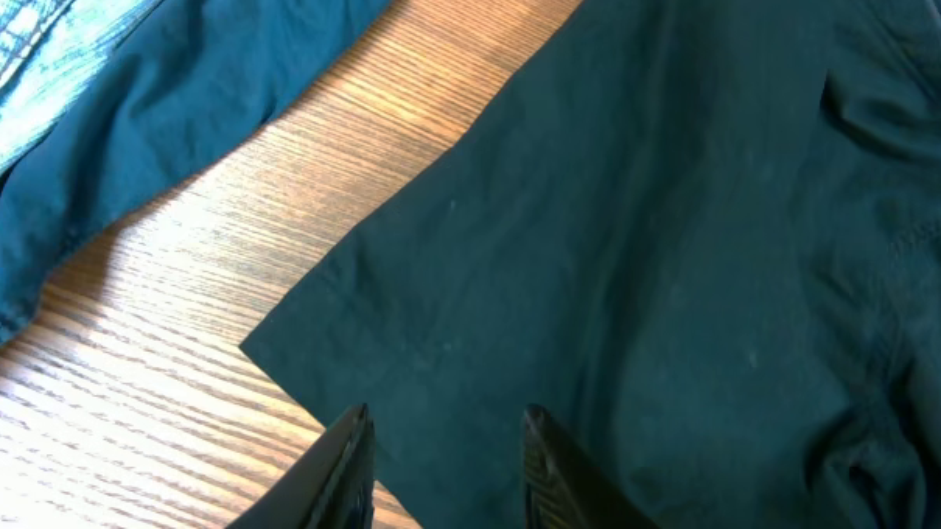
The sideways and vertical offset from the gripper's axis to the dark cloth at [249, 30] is 8.5 centimetres left and 6.2 centimetres up.
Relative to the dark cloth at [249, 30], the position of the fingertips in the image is lower.
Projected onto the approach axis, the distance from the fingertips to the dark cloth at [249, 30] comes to 16.1 centimetres.
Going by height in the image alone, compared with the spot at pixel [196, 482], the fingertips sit higher.
